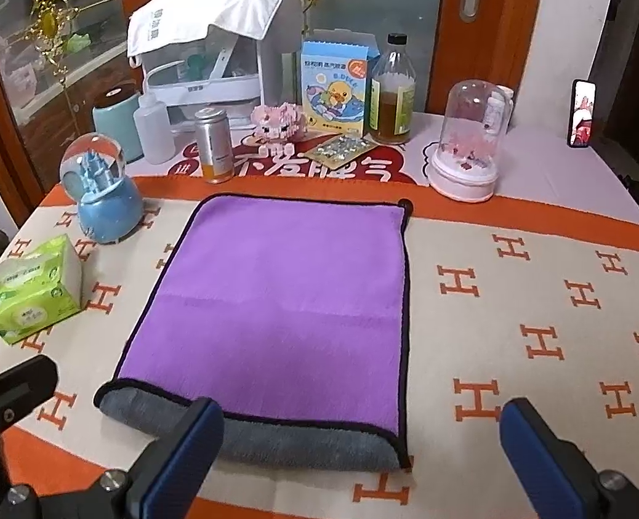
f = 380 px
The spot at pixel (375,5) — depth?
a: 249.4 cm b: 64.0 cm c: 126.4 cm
b: 64.0 cm
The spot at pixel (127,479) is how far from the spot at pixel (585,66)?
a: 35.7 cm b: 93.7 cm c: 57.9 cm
b: 93.7 cm
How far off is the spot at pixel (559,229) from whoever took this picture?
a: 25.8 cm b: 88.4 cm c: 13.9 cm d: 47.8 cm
d: 47.8 cm
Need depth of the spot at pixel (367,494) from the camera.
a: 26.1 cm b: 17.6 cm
a: 26.1 cm
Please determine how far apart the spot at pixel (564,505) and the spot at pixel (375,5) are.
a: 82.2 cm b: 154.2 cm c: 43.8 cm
a: 82.2 cm
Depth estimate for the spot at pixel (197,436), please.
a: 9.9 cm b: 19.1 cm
a: 9.9 cm
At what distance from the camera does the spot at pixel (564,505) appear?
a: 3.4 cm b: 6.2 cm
b: 6.2 cm
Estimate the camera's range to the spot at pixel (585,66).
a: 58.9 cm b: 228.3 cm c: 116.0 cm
a: 58.9 cm
